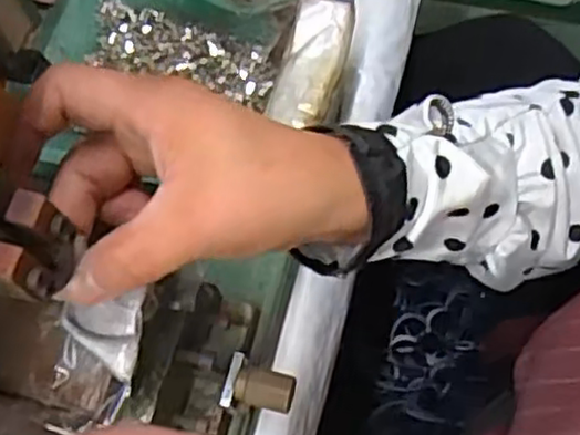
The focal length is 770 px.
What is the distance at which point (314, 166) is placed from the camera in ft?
0.885

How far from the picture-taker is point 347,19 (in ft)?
1.551

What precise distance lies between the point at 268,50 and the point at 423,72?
0.870 ft

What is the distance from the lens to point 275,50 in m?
0.478

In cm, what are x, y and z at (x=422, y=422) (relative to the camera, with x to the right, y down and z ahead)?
(13.0, 19.6, 79.4)

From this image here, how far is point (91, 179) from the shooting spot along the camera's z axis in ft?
0.917

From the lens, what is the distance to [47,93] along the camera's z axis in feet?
0.852

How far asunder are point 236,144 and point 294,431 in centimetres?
25.2

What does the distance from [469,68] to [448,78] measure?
0.021 metres

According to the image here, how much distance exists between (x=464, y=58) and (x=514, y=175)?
38.3 cm

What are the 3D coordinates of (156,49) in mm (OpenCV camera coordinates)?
(-86, -110, 489)

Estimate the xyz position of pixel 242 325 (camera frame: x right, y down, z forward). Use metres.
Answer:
(-0.024, 0.054, 0.409)

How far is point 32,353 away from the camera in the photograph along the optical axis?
30.0cm

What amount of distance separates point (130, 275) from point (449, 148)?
13.1 cm

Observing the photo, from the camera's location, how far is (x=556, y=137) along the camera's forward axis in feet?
1.113

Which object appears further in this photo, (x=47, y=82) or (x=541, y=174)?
(x=541, y=174)

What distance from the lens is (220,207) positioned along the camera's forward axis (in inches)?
10.03

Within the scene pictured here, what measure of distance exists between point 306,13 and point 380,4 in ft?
0.347

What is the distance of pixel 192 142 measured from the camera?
25.9 cm
